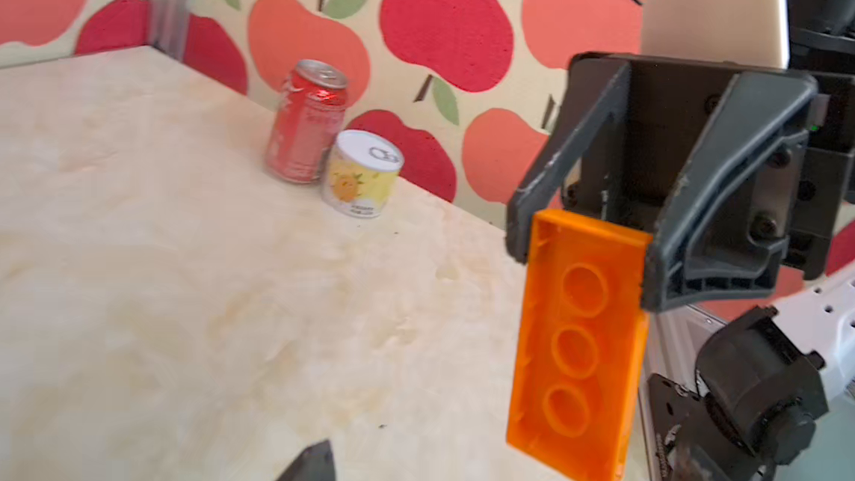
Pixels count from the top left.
Determine the physical width of the held orange plate.
30 mm
Check the length of the held orange plate.
60 mm
